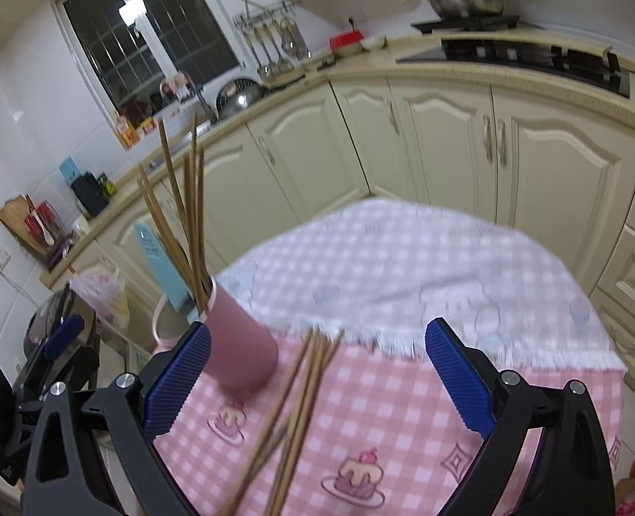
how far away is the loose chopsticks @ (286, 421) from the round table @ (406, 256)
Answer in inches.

8.5 inches

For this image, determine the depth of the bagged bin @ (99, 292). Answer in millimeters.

937 millimeters

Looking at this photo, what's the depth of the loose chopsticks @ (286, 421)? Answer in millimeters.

225 millimeters

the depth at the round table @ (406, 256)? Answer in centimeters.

30.3 centimeters

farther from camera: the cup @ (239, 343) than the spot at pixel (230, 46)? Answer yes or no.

No

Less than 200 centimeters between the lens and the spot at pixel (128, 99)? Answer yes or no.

Yes

